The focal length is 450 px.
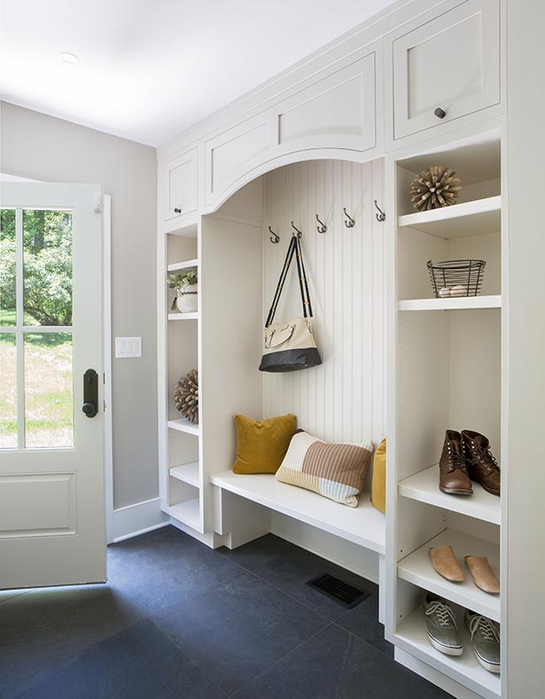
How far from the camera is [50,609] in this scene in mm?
2125

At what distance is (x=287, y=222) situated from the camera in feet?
8.98

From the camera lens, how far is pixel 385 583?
1718mm

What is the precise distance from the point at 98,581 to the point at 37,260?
1672 millimetres

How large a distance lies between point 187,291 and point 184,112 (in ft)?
3.29

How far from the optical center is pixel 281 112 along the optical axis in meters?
2.08

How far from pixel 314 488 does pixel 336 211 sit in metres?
1.49

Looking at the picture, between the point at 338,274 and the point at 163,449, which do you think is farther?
the point at 163,449

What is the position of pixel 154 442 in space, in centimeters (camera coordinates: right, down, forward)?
(-79, 62, 299)

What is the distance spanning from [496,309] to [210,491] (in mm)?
1806

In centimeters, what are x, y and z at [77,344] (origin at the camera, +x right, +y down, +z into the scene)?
(-100, -3, 229)

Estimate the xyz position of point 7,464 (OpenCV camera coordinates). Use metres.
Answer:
(-1.33, 0.58, 2.24)

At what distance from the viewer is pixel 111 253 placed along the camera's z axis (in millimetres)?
2771

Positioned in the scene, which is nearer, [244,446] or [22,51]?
[22,51]

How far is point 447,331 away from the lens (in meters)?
1.96

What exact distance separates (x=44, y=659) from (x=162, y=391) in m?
1.52

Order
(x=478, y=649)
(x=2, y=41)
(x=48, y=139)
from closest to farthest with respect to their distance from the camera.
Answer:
1. (x=478, y=649)
2. (x=2, y=41)
3. (x=48, y=139)

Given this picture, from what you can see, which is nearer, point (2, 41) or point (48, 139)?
point (2, 41)

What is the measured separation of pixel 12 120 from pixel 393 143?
80.8 inches

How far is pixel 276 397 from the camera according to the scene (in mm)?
2840

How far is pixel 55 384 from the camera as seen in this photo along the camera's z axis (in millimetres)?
2277

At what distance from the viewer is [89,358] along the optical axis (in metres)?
2.30

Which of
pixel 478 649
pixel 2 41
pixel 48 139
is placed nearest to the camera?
pixel 478 649
